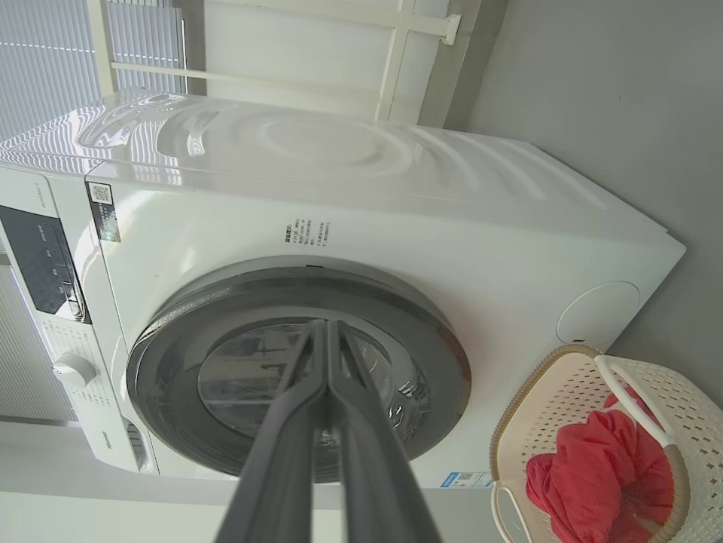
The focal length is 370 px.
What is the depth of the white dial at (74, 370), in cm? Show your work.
True size: about 5.3 cm
Opposite edges: (60, 356), (87, 383)
Size in the image = sqrt((87 - 60)^2 + (383 - 356)^2) = 38 px
Depth = focal length * true size / size in the image = 370 * 5.3 / 38 = 51.6 cm
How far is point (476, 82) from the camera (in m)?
1.016
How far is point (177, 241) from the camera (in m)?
0.400
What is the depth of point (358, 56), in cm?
113.8
